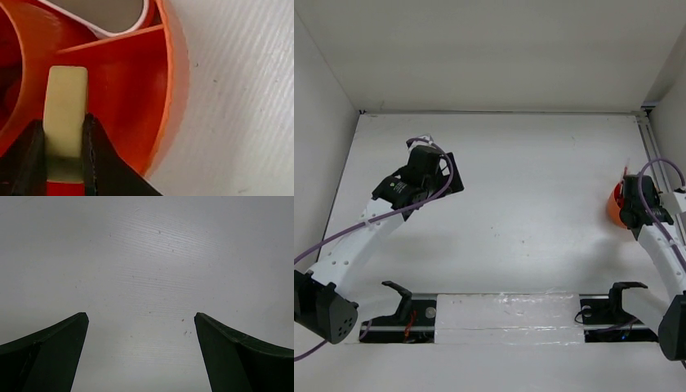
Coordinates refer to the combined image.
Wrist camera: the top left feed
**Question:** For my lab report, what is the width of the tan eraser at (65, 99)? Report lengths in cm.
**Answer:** 1.2 centimeters

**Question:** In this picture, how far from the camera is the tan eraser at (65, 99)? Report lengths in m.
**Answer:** 0.138 meters

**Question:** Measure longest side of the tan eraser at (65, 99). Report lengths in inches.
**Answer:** 1.4 inches

